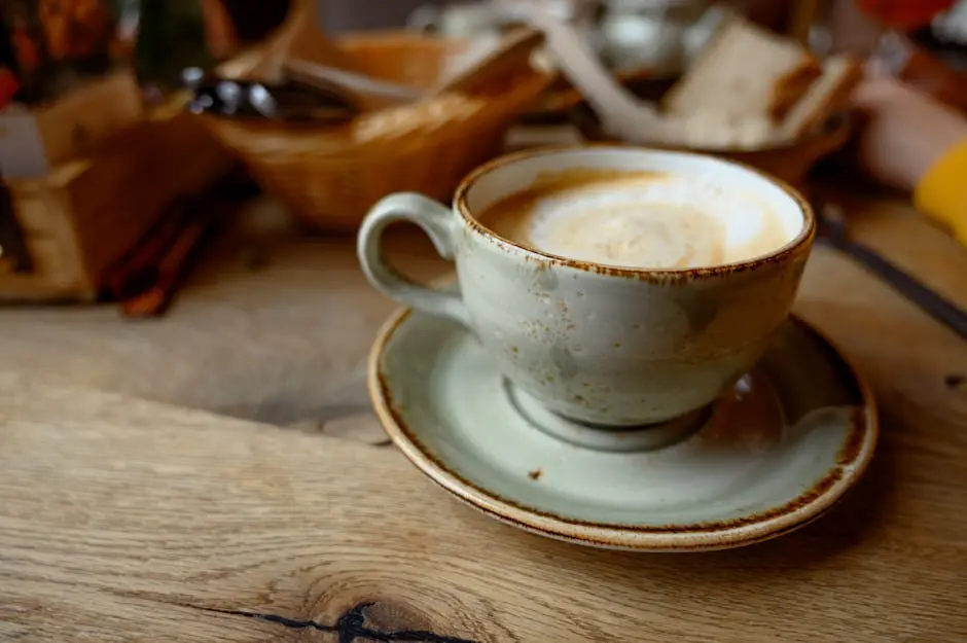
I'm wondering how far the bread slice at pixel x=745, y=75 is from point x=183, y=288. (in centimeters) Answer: 30.7 cm
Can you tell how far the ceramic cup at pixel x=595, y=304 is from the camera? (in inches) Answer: 11.9 in
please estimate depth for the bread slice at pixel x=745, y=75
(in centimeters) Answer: 54.1 cm
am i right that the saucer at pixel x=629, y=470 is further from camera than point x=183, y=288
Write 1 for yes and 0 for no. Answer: 0
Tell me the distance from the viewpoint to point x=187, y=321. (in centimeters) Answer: 42.8 cm
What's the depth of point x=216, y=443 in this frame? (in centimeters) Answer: 35.5 cm
